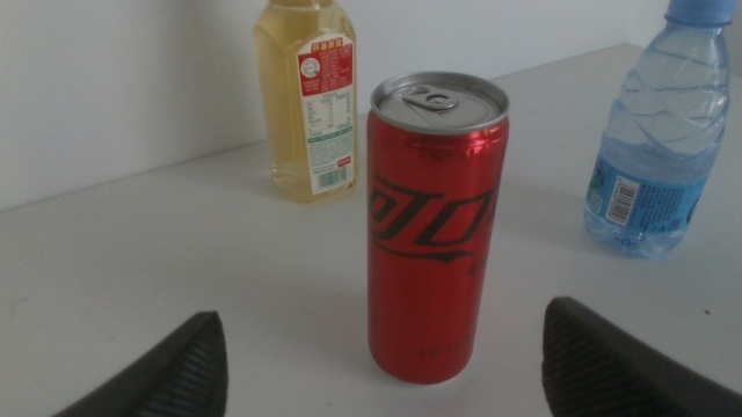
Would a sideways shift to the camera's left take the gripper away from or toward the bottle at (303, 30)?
Toward.

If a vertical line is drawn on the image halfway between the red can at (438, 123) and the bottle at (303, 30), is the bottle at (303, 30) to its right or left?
Left.

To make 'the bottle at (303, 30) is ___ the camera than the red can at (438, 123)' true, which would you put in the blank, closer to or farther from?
Farther from.

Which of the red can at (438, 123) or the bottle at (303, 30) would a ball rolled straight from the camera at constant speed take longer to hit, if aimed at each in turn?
The bottle.

